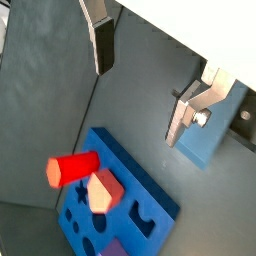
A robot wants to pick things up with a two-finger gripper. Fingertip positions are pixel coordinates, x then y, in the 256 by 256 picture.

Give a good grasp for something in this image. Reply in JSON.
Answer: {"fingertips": [[101, 216], [114, 167]]}

